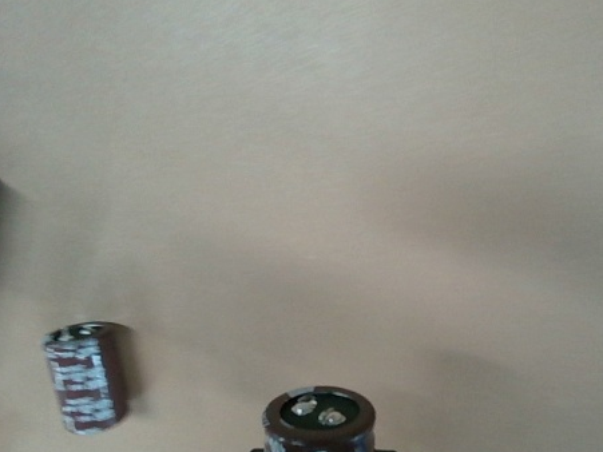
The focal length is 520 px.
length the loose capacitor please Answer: 0.051 meters
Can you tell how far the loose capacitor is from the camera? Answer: 0.233 meters
